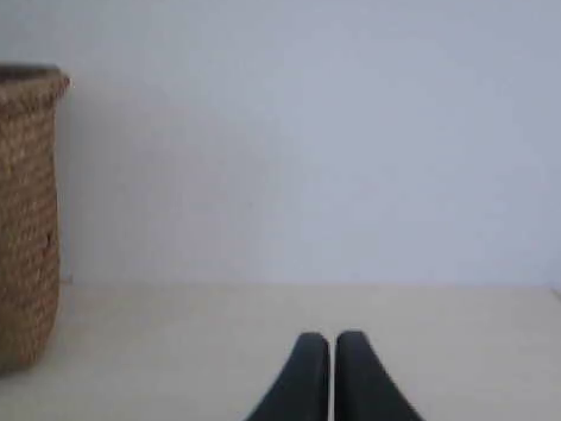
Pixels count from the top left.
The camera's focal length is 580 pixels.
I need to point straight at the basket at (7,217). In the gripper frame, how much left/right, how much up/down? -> Move the gripper 0.260 m left and 0.095 m down.
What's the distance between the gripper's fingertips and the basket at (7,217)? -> 0.441 m in a straight line.
